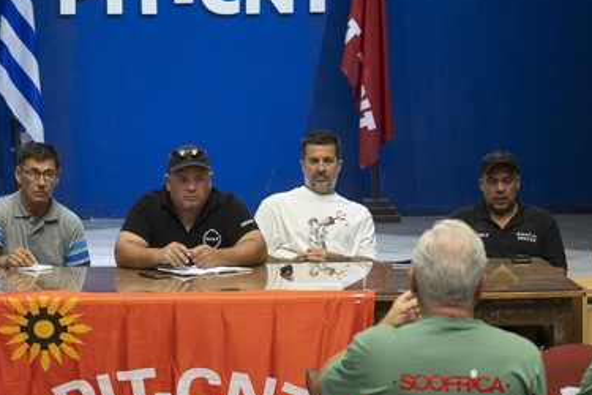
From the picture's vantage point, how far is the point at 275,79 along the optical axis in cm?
1189

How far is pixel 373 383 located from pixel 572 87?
8996mm

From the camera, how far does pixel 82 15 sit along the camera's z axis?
1168cm

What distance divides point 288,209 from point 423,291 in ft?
10.3

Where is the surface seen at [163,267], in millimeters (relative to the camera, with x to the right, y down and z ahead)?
(-525, 278, 5982)

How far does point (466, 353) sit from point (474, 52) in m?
8.79

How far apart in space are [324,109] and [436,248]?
27.8 feet

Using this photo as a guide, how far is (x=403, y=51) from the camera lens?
39.3 ft

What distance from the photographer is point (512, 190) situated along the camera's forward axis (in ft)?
21.0

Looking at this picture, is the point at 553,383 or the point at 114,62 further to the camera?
the point at 114,62

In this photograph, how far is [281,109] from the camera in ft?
39.1

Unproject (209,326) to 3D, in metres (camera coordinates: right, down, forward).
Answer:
(-0.30, 0.45, 5.31)

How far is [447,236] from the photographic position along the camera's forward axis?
351cm

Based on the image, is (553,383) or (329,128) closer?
(553,383)

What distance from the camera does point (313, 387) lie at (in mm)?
3749

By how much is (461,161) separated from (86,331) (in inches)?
282

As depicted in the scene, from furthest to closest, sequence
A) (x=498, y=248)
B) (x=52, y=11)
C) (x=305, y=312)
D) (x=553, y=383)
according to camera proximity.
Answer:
(x=52, y=11) → (x=498, y=248) → (x=305, y=312) → (x=553, y=383)

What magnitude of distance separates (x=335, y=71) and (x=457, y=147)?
1148 millimetres

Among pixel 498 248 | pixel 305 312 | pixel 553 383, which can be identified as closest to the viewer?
pixel 553 383

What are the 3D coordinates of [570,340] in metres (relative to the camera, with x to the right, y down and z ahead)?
(1.00, 0.52, 5.55)

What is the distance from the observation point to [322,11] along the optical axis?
11778mm

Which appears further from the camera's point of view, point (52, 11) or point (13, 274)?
point (52, 11)

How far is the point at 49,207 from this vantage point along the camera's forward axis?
20.7 feet
